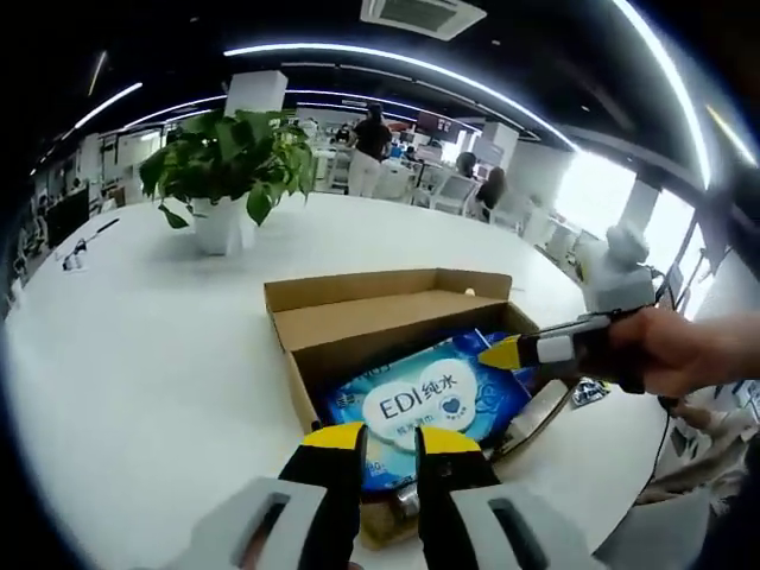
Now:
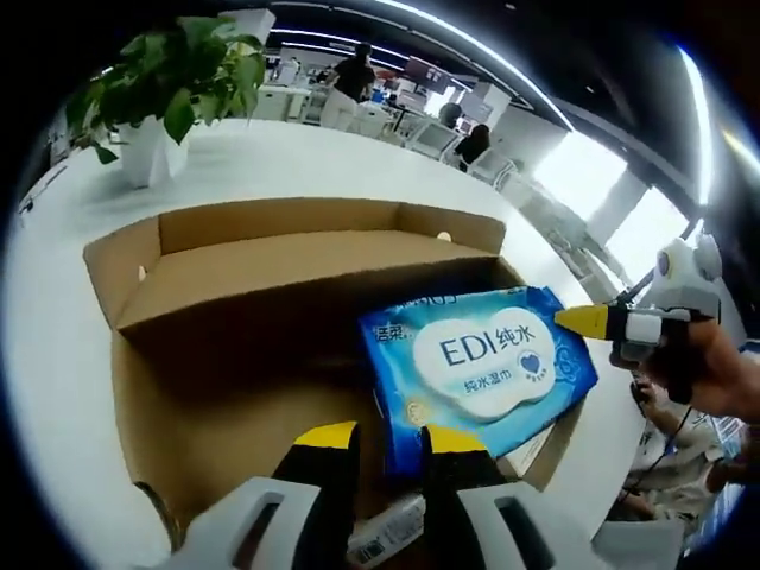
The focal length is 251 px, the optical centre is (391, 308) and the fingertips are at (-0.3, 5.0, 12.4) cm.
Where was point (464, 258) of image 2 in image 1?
[484, 306]
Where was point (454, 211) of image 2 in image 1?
[474, 272]
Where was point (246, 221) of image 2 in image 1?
[330, 290]
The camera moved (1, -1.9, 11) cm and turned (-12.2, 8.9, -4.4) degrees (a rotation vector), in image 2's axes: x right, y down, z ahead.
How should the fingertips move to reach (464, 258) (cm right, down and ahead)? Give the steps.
Same point in image 1: (484, 306)
Lens distortion: too large to triangulate
Depth by eye ≈ 19.6 cm
Right of the camera ≈ 6.0 cm
Down from the camera ≈ -4.1 cm
From the fingertips = (right, down, depth) − fingertips = (6.0, -4.1, 19.6) − (-0.3, 5.0, 12.4) = (6.3, -9.1, 7.2) cm
Would closing now pinch that exact spot? no
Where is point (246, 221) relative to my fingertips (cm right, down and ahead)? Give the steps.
Same point in image 1: (330, 290)
Lens distortion: too large to triangulate
Depth by eye ≈ 20.1 cm
Right of the camera ≈ -13.9 cm
Down from the camera ≈ -8.4 cm
From the fingertips = (right, down, depth) − fingertips = (-13.9, -8.4, 20.1) − (-0.3, 5.0, 12.4) = (-13.6, -13.4, 7.7) cm
Would closing now pinch that exact spot? no
